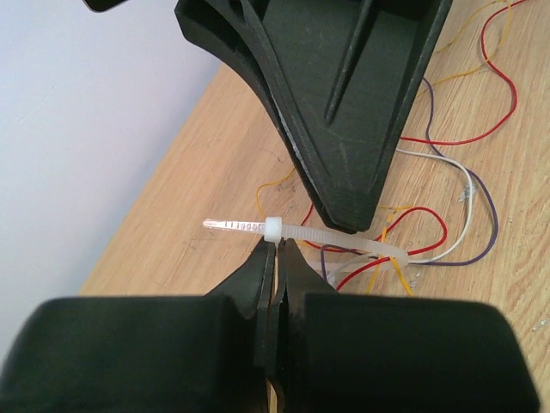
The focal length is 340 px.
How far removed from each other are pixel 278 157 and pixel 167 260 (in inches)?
7.63

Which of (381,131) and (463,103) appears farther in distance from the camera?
(463,103)

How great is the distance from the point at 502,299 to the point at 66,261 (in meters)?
0.62

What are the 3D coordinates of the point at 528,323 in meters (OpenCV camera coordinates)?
(0.133, 0.061, 0.174)

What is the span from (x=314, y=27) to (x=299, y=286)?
0.08 metres

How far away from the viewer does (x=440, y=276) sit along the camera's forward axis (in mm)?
214

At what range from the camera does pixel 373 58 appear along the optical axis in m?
0.11

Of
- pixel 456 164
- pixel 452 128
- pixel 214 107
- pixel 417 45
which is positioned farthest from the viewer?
pixel 214 107

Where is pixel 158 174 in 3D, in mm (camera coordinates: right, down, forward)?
(-205, -58, 589)

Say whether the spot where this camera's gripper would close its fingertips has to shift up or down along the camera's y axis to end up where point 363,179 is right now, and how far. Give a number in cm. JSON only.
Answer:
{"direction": "up", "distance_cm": 2.7}

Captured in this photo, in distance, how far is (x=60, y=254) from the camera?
0.56m

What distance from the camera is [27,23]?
1.660 ft

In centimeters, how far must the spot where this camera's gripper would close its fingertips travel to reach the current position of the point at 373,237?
13.8

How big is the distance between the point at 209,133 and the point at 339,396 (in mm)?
550

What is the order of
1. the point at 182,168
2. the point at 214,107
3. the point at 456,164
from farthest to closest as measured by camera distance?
the point at 214,107, the point at 182,168, the point at 456,164

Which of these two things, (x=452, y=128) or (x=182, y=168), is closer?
(x=452, y=128)

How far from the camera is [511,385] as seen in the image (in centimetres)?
2.9

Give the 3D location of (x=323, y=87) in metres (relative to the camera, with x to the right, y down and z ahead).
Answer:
(0.015, -0.038, 0.107)

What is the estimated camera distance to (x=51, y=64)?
0.53 meters

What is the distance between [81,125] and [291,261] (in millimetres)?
591

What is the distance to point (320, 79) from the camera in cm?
10.7

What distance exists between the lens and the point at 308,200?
327 millimetres

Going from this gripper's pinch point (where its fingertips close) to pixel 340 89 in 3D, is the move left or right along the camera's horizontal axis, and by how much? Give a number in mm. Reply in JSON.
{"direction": "right", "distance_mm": 27}

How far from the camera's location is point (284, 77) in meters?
0.11

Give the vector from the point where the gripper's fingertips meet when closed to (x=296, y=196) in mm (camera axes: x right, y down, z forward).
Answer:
(28, -29, 191)

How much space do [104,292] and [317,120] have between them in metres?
0.49

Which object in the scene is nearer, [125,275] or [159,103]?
[125,275]
